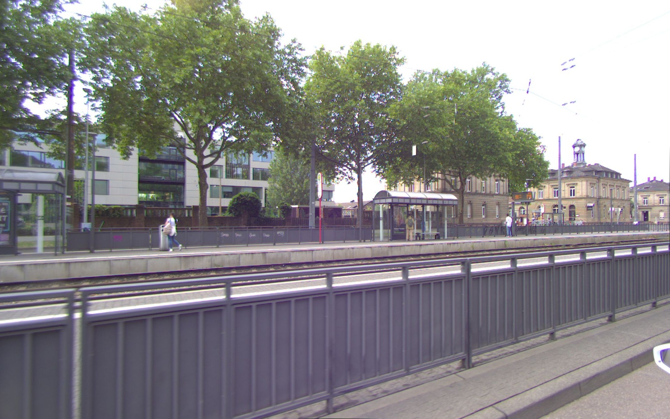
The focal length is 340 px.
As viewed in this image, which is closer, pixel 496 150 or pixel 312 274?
pixel 312 274

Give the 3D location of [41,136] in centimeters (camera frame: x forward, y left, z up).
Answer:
(2163, 1867, 459)

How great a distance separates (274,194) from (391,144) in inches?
937

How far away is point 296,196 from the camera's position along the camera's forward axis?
4957 cm

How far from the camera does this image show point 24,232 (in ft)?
87.1

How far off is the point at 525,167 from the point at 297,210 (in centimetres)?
2502

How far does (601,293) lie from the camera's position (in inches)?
176

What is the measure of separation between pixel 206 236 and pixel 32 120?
582 inches

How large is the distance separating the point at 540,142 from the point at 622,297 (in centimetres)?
3898

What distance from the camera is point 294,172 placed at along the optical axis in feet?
163

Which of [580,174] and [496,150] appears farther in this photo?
[580,174]

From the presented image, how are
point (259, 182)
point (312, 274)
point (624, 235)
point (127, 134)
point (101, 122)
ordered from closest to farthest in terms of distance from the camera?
point (312, 274) < point (101, 122) < point (127, 134) < point (624, 235) < point (259, 182)

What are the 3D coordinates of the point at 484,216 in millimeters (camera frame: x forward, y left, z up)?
(55007, -23512, -689)

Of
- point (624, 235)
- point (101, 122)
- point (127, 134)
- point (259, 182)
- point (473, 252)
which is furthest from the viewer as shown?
point (259, 182)

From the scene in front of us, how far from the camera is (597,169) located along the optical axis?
75.8 metres

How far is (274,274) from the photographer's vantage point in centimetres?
1084

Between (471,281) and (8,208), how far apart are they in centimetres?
1591

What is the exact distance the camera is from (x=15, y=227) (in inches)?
502

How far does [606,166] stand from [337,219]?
2889 inches

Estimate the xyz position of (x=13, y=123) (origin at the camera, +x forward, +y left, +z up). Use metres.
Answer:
(19.55, 18.47, 4.87)

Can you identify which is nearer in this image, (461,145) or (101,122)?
(101,122)

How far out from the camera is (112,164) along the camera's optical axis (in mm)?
58273

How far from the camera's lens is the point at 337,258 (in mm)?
13947
